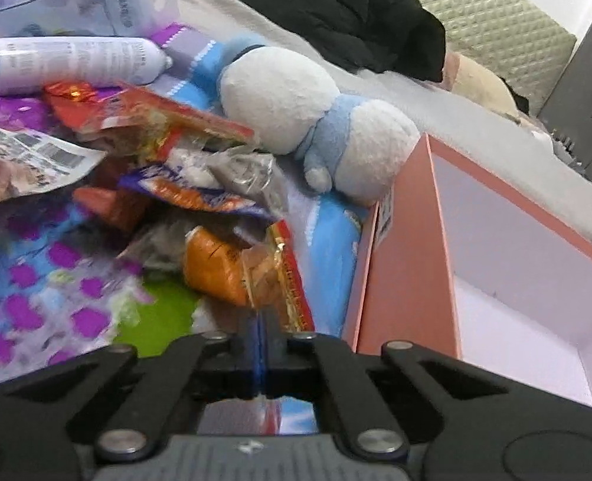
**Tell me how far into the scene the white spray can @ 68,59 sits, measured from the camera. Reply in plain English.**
It's 0.365 m away.

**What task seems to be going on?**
The gripper seems to be moving snack-like packets from a pile into a box.

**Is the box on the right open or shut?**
The box is open, with its pale inside showing.

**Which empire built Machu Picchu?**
The Inca Empire

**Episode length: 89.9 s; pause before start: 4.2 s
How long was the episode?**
The episode lasted 89.9 s.

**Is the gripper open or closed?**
Closed, or nearly so

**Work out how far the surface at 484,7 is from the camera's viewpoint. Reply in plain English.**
1.619 m from the camera.

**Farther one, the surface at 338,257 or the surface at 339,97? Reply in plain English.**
It's the surface at 339,97.

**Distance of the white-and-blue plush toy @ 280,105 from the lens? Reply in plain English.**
Looks like 0.421 m.

